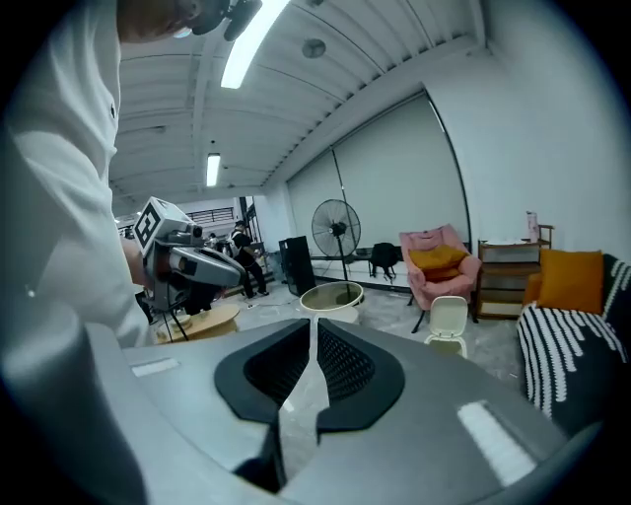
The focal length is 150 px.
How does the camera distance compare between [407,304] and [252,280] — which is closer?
[407,304]

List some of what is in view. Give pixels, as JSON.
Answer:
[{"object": "bin", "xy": [450, 322]}]

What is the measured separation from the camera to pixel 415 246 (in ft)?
4.715

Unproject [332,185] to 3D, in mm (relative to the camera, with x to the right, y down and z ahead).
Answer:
(319, -1144, 2649)

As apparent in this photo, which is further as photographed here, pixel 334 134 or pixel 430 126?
pixel 334 134

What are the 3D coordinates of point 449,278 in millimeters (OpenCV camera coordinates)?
(1181, 277, 1048)

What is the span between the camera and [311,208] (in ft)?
10.624

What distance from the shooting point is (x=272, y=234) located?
173.48 inches

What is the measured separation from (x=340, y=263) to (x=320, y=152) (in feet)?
7.213

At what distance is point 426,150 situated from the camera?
1381 mm

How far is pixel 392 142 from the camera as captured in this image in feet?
5.449

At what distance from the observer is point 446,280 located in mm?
1044

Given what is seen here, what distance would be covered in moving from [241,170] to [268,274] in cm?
279.3

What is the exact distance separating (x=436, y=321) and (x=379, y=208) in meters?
1.788

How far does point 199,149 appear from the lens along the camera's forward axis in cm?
180.8

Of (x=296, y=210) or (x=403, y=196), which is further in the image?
(x=296, y=210)

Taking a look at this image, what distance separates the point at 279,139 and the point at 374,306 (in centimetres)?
315.4

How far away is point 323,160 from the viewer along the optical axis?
8.735 feet
